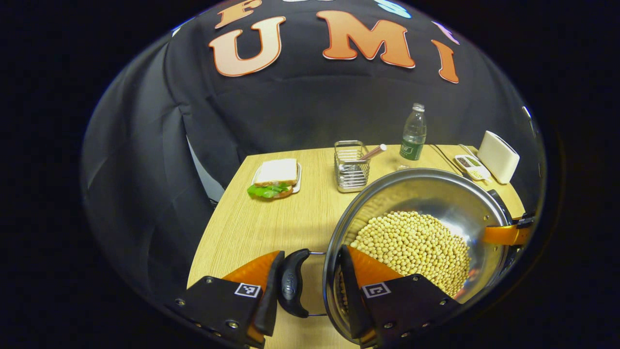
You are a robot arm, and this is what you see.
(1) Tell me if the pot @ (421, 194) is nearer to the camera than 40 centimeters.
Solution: Yep
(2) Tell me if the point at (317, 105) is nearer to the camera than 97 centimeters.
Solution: Yep
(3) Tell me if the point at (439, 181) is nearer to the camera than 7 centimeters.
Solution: Nope
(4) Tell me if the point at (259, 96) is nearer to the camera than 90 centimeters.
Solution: Yep
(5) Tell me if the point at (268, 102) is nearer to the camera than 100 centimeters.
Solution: Yep
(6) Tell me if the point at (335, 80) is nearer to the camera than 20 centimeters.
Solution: Nope
